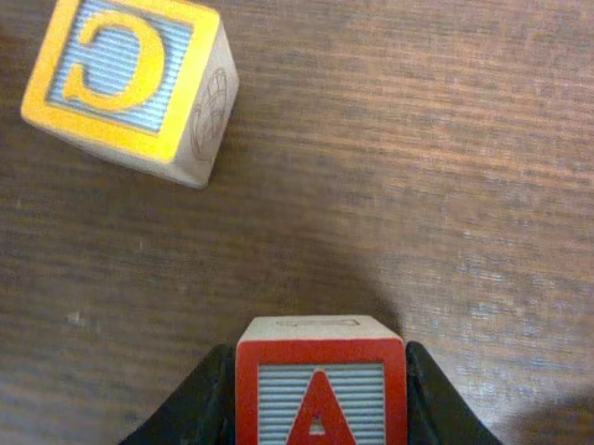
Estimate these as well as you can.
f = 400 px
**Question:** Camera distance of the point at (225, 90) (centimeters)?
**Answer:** 9.4

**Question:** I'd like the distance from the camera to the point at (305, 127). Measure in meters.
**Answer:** 0.106

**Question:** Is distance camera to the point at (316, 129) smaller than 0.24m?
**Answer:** Yes

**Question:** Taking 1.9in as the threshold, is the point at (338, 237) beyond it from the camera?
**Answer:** Yes

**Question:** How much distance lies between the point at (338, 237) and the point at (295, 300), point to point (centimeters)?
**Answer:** 1.9

